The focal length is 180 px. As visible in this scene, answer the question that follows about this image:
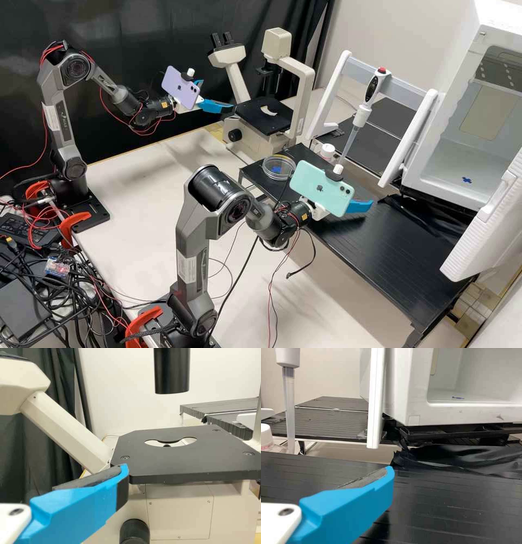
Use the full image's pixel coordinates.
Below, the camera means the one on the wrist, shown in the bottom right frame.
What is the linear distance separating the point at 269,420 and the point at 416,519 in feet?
1.510

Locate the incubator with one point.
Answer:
[403, 388]

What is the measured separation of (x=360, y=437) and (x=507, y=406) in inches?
12.09

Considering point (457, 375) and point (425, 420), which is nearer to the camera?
point (425, 420)

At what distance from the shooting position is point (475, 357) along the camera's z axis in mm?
529

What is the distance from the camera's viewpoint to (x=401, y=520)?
172mm

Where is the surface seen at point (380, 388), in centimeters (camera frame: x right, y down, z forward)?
(-1.7, -9.1, 29.0)

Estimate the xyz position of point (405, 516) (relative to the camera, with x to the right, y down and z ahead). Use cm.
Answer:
(1.3, 6.7, 17.6)

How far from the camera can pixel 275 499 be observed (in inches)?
7.26

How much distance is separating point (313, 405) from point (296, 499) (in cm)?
63.0

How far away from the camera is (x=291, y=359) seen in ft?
0.934

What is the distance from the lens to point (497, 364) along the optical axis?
460 millimetres

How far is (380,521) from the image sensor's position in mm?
168

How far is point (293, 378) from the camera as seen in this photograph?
1.000ft

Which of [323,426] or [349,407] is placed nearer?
[323,426]

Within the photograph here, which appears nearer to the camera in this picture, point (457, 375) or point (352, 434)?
point (352, 434)

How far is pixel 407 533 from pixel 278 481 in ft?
0.519

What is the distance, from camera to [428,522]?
0.171 meters
